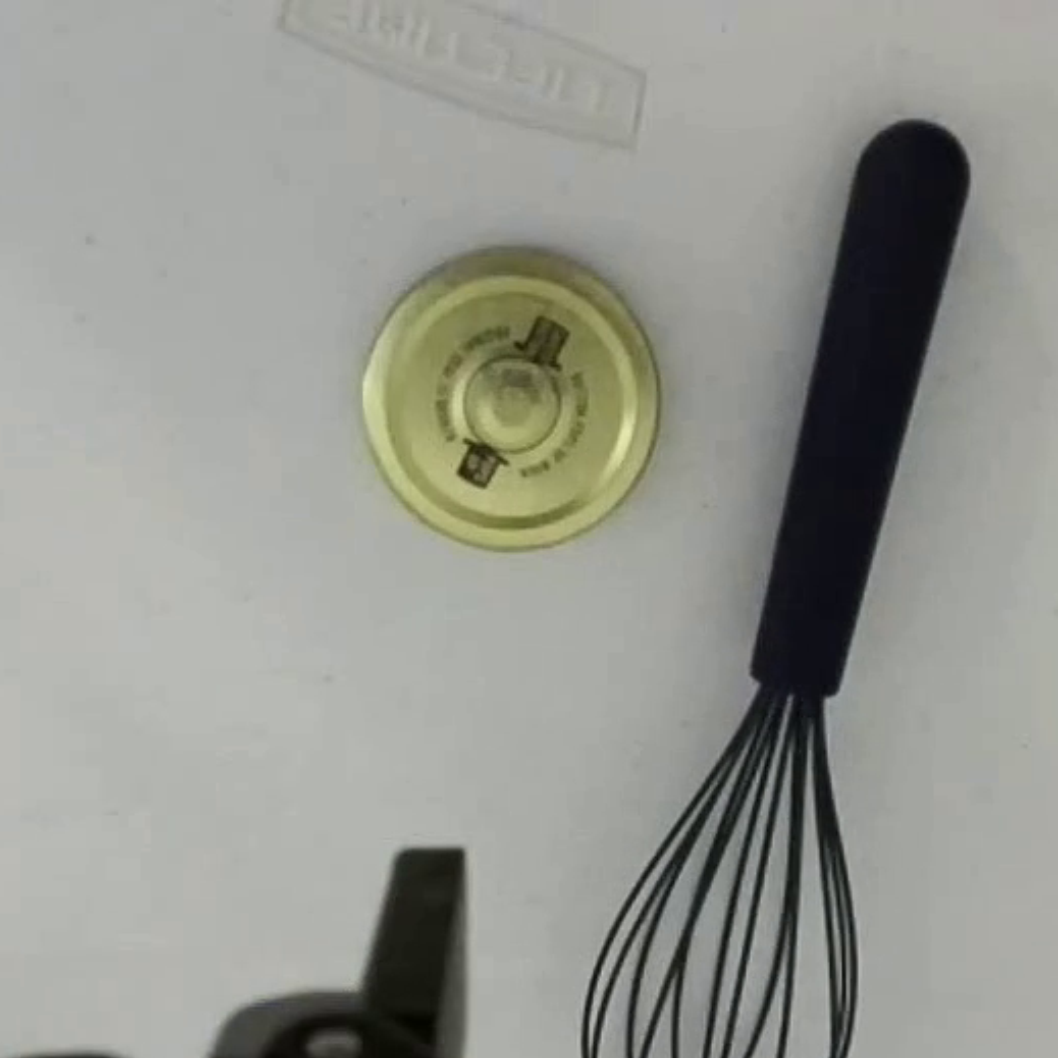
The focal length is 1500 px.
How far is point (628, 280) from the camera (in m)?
0.333
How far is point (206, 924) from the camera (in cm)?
38.8
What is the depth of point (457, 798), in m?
0.379
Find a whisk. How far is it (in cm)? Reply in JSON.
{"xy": [738, 900], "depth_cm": 38.6}
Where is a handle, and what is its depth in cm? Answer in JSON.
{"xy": [910, 180], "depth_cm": 31.2}
